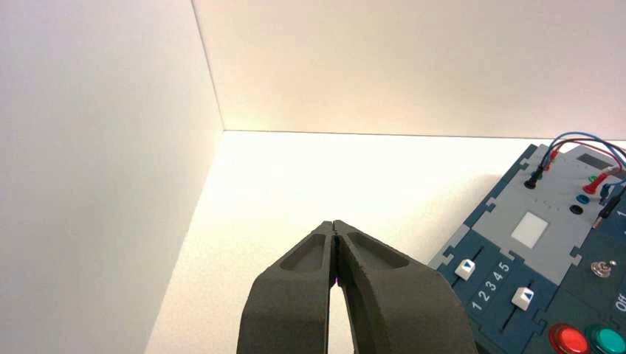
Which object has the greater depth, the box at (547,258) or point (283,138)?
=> Point (283,138)
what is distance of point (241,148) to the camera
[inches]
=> 23.3 inches
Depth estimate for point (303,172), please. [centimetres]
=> 54.9 centimetres
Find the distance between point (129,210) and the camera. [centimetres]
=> 34.0 centimetres
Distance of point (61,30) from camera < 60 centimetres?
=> Yes
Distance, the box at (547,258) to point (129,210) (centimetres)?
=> 45.4 centimetres
